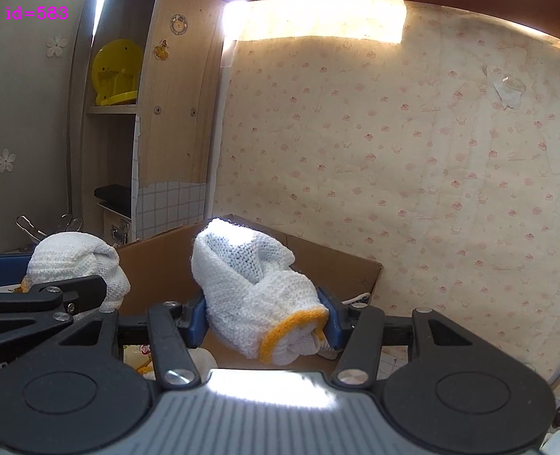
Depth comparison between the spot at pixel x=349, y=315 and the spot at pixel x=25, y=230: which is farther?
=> the spot at pixel x=25, y=230
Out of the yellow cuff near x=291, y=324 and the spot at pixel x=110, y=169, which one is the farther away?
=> the spot at pixel x=110, y=169
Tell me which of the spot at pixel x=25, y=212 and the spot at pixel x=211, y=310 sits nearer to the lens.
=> the spot at pixel x=211, y=310
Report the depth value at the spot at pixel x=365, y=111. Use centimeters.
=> 31.4 cm
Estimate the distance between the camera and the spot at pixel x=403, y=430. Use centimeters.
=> 4.0 cm
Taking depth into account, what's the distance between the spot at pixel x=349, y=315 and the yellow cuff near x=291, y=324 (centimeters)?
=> 2.1 cm
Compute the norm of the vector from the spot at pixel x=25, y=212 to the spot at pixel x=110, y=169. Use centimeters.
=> 19.2 cm
